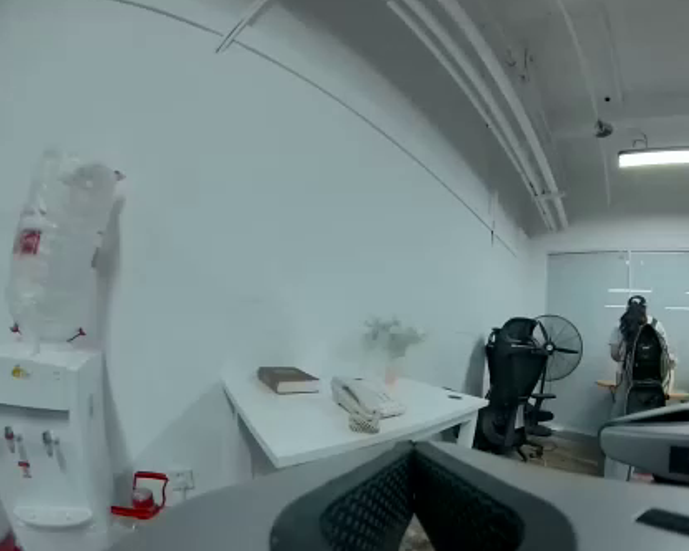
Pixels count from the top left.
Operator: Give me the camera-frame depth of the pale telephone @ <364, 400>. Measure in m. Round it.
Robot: around 0.61 m
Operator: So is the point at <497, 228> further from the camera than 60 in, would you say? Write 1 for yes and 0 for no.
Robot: 1
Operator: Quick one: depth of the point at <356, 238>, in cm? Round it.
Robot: around 126 cm
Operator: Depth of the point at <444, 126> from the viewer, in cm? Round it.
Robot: around 181 cm
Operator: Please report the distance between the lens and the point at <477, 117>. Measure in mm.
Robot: around 2199 mm
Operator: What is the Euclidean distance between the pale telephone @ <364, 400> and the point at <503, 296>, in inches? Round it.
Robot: around 92 in
